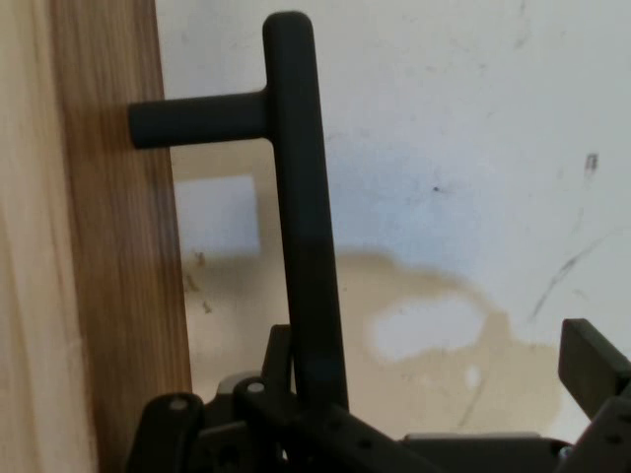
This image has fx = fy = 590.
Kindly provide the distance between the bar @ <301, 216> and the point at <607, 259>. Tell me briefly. A string stretched from the bar @ <301, 216> to the point at <607, 259> would measure 15.1 cm.
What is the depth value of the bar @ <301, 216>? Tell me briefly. The bar @ <301, 216> appears at a camera distance of 15.5 cm.
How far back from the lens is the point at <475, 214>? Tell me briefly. Measured from the camera, the point at <475, 214> is 24.3 cm away.
